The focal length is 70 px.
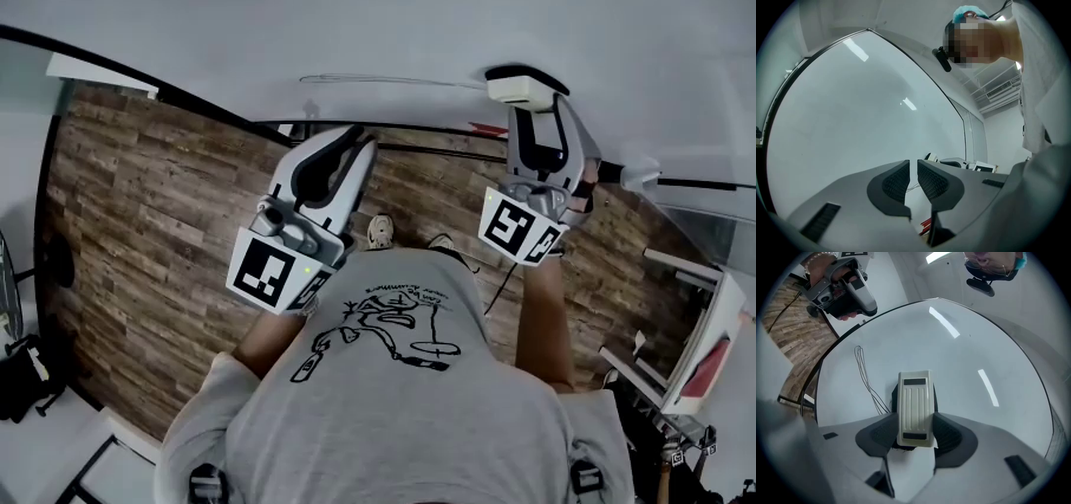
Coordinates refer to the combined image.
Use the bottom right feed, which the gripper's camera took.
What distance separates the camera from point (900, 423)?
0.104 meters

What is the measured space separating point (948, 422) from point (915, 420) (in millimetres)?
49

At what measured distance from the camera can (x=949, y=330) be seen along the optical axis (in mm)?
196

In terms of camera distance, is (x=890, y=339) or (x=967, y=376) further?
(x=890, y=339)

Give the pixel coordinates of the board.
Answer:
[987, 350]

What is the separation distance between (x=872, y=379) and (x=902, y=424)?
0.117m

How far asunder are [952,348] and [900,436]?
0.209 m

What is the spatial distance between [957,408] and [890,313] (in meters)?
0.475

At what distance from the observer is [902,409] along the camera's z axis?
109 mm

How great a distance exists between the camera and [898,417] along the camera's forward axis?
10.5 cm

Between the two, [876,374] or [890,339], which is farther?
[890,339]

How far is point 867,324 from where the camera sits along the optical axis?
0.302 m

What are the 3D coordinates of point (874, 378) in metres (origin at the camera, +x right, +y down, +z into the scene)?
(-0.092, 0.002, 0.158)

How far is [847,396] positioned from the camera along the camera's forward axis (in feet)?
0.488

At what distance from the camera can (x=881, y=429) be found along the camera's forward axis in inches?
2.66

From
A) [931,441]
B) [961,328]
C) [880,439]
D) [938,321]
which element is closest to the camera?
[880,439]

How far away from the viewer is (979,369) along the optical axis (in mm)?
134

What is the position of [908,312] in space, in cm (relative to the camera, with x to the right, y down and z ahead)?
(-2.9, -30.7, 28.4)
